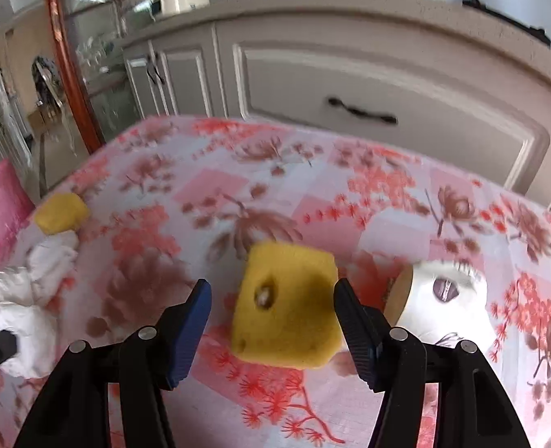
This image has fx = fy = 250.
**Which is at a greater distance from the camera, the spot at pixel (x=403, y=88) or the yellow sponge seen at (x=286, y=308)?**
the spot at pixel (x=403, y=88)

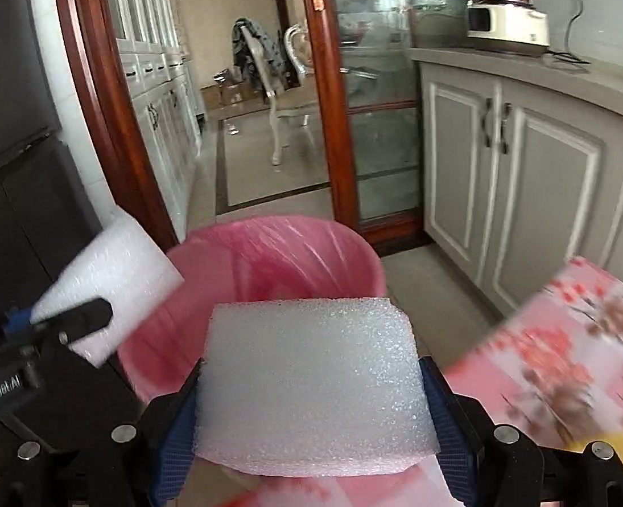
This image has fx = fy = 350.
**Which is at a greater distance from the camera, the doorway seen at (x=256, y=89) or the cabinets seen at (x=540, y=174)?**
the doorway

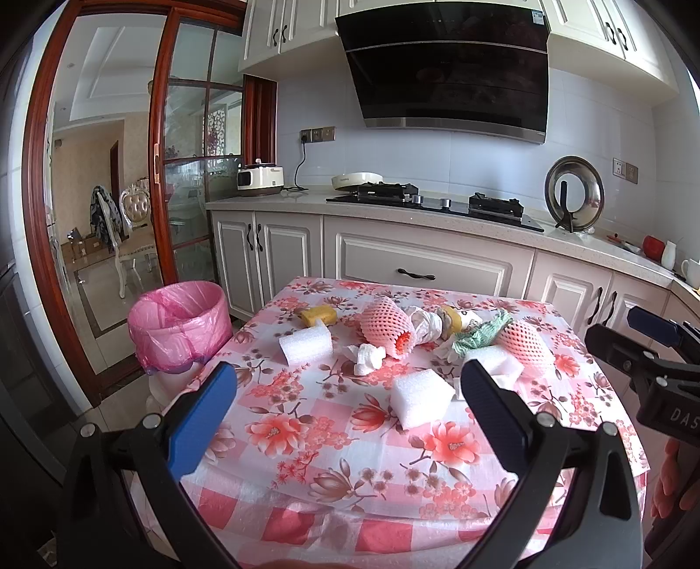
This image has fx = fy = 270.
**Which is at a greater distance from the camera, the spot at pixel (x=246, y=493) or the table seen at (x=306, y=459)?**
the table seen at (x=306, y=459)

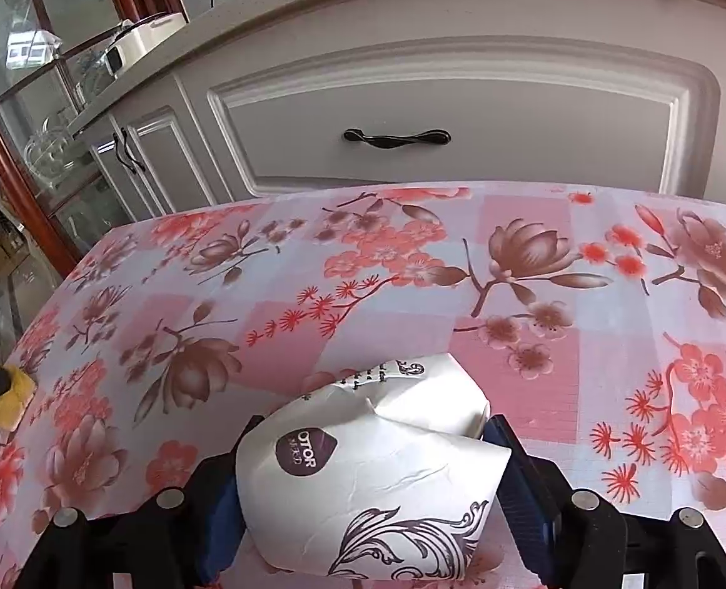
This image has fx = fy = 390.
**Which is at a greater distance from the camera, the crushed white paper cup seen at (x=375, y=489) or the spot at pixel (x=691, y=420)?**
the spot at pixel (x=691, y=420)

